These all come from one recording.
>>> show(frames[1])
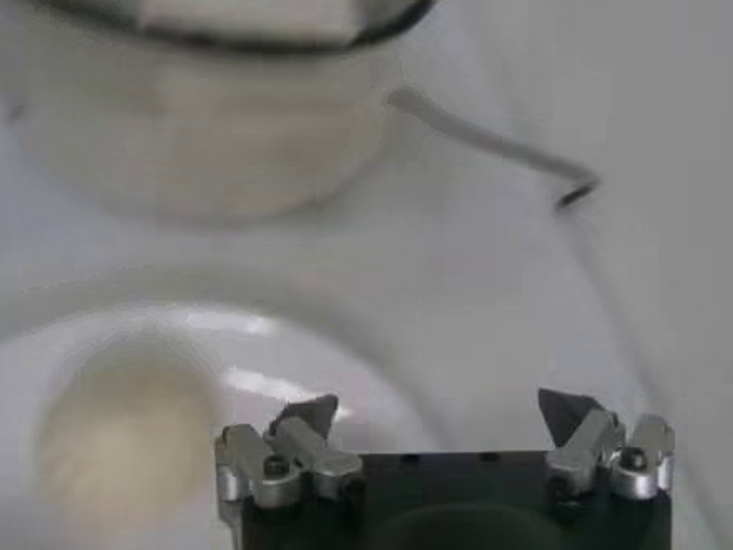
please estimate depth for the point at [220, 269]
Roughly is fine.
38 centimetres
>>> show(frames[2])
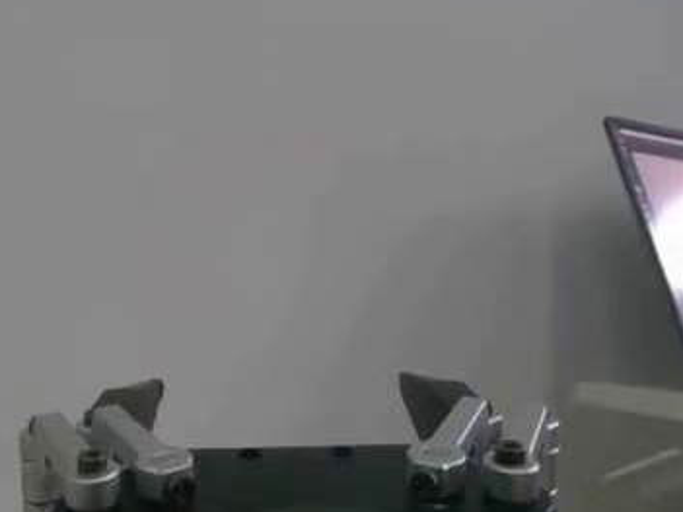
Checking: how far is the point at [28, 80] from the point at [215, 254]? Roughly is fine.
21 centimetres
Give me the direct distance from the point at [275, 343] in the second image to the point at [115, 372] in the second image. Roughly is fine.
14 centimetres
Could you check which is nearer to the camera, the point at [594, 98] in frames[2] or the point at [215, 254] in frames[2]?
the point at [215, 254] in frames[2]
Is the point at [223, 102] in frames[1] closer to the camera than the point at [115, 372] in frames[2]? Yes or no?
yes
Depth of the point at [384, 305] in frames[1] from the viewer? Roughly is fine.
39 centimetres
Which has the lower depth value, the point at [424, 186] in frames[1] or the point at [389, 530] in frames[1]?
the point at [389, 530] in frames[1]
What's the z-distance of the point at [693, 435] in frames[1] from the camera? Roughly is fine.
38 centimetres
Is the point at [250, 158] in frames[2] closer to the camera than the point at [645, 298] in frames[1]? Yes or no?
no
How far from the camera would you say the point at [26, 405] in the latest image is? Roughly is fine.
48 centimetres
